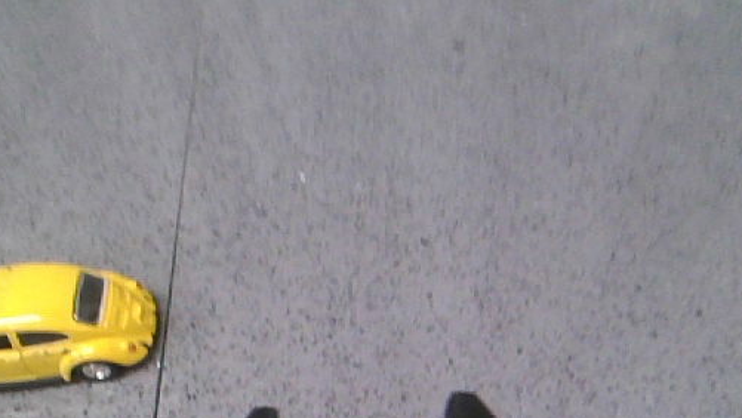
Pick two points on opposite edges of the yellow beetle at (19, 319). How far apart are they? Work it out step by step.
Real size ≈ 4.9 cm
Edge pixels: (12, 266), (28, 383)
Size in pixels = √((28 - 12)² + (383 - 266)²) = 118 px
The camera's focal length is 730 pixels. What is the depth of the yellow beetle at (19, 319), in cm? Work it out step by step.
Distance = focal length × real size / size in pixels = 730 × 4.9 / 118 = 30.3 cm
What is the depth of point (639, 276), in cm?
33.9
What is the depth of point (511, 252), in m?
0.352
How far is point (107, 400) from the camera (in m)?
0.307
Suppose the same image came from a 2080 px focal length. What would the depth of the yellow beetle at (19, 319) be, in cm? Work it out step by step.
Distance = focal length × real size / size in pixels = 2080 × 4.9 / 118 = 86.4 cm
